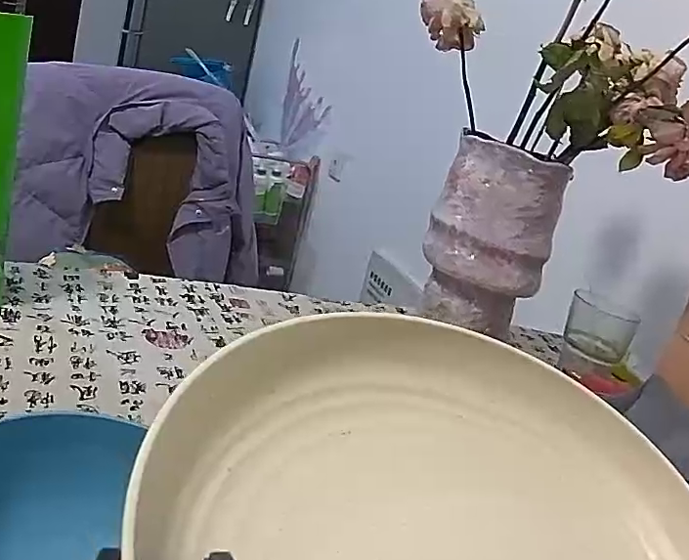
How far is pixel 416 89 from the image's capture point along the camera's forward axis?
178.0cm

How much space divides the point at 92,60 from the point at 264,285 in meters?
3.02

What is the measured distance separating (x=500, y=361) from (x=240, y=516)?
0.11 m

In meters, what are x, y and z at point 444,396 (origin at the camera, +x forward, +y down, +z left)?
(0.240, 0.038, -0.034)

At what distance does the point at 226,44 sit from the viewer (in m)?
3.14

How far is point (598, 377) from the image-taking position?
800 mm

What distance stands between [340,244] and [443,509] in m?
1.88

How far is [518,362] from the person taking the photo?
25.1 cm

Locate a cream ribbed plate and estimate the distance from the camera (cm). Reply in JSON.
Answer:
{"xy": [418, 501], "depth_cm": 21.2}

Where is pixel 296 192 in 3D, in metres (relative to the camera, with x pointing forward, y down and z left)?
(2.275, -0.274, 0.144)

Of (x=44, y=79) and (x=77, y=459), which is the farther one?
(x=44, y=79)

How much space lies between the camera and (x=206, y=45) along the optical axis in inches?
122.52

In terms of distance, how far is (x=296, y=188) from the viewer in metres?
2.28

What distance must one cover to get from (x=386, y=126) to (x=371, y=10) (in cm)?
41.4

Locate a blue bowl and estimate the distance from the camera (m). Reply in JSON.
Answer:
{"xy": [17, 501], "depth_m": 0.342}

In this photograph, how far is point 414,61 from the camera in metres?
1.81

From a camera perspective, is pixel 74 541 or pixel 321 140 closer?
pixel 74 541

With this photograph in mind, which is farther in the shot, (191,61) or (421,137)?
(191,61)

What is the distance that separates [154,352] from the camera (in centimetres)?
62.8
